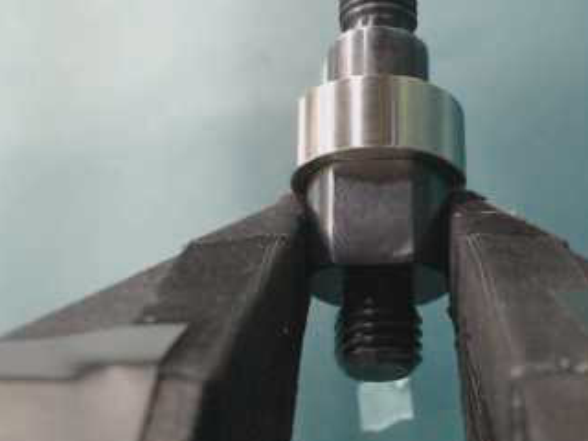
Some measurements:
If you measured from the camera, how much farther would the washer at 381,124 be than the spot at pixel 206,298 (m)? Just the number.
0.047
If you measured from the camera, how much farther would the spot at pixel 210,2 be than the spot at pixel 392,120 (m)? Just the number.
0.136
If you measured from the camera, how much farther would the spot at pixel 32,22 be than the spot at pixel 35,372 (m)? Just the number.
0.214
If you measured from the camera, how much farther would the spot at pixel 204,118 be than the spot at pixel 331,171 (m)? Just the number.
0.119
